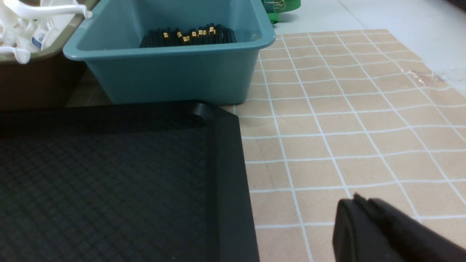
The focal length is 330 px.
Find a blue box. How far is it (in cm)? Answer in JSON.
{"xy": [168, 76], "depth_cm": 37.2}
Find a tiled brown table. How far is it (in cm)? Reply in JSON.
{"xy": [345, 127], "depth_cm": 38.0}
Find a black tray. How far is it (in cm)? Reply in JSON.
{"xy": [109, 182], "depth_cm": 31.1}
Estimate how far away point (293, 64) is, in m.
0.508
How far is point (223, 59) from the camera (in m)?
0.359
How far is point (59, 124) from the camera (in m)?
0.386
